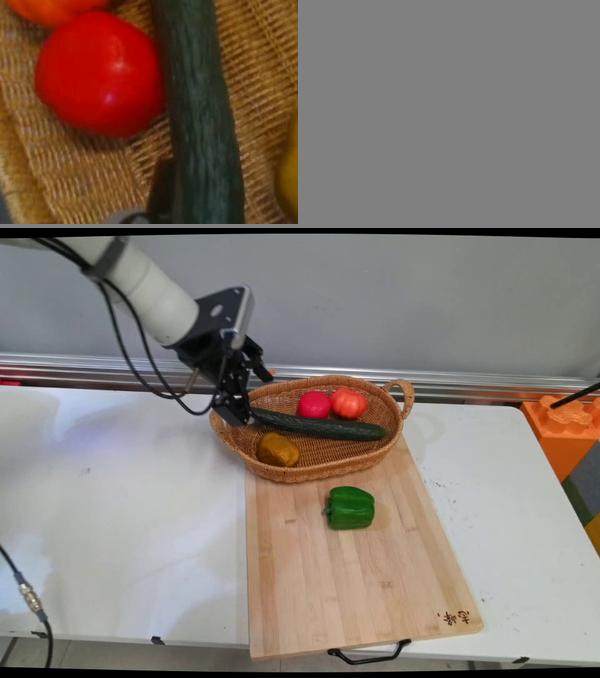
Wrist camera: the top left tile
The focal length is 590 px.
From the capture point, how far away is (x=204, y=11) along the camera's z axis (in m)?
0.335

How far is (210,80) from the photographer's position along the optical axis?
0.321 meters

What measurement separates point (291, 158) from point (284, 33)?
93 millimetres

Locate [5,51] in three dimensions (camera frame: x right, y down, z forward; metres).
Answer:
(-0.091, -0.039, 0.390)

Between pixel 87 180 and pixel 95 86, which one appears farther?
pixel 87 180

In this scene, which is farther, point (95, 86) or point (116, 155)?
point (116, 155)

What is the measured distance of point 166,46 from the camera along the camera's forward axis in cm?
33.4

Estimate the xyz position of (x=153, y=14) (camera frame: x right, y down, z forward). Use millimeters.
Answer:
(2, -58, 349)

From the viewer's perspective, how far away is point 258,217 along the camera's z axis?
1.131 ft

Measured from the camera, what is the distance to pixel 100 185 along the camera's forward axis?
0.379m

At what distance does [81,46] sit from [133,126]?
56 mm

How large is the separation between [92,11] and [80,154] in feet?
0.306

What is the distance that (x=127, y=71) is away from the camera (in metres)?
0.332

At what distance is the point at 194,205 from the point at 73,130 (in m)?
0.119

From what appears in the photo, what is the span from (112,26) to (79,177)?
0.098 meters

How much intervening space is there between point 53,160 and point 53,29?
0.081m

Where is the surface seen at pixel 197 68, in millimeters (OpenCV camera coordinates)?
(26, -24, 323)

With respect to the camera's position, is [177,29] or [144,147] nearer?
[177,29]

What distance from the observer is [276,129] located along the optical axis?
0.346m

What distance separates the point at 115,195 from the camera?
37.8 cm

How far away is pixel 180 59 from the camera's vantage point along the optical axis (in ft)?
1.070
